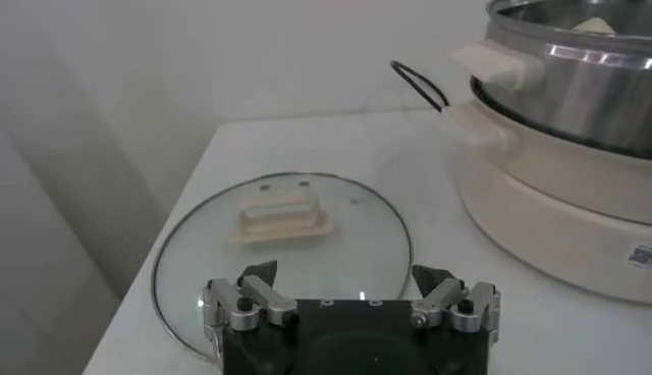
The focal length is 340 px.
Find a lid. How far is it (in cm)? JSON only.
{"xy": [309, 220], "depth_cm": 36.2}
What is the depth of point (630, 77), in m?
0.229
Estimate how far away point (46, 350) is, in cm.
56.6
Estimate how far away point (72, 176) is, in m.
0.716
